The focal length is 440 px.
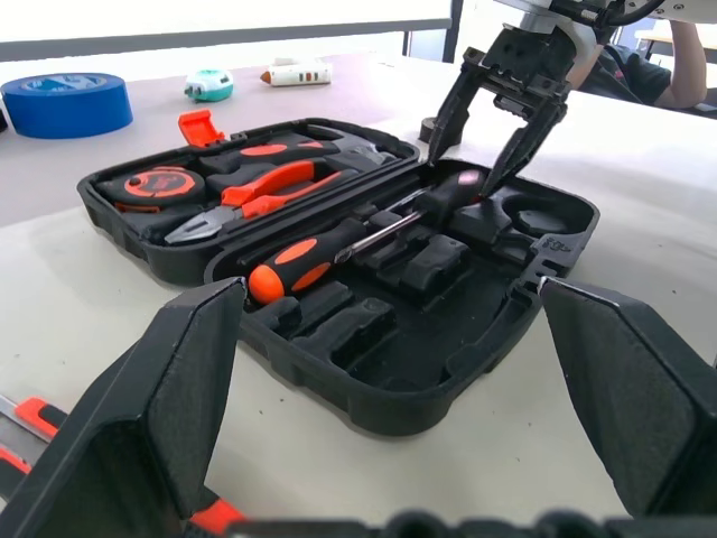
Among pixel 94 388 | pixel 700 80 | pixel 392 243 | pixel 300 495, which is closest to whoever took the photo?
pixel 94 388

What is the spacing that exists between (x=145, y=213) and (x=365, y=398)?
0.193m

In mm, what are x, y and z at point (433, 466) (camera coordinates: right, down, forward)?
(29, 74, 165)

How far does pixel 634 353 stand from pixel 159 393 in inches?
2.86

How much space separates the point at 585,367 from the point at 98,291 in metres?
0.244

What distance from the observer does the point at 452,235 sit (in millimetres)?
290

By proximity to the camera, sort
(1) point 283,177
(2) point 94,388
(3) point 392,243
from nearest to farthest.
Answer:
(2) point 94,388, (3) point 392,243, (1) point 283,177

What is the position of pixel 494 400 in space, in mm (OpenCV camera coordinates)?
(61, 57, 193)

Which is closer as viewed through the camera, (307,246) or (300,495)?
(300,495)

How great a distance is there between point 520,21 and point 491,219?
14.2 centimetres

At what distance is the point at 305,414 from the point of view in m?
0.182

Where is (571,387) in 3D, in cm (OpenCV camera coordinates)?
(4.4, 2.4, 9.0)

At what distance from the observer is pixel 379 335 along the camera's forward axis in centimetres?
20.7

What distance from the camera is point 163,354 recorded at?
0.066 metres

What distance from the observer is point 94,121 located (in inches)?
18.26

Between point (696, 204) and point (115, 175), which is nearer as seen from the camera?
point (115, 175)

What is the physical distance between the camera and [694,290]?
275 mm

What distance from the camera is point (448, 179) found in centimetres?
32.0

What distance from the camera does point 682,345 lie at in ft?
0.223

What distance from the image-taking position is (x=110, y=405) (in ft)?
0.195

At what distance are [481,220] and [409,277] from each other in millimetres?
80

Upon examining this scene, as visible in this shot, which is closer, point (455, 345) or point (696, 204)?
point (455, 345)

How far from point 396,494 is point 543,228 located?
0.677 ft
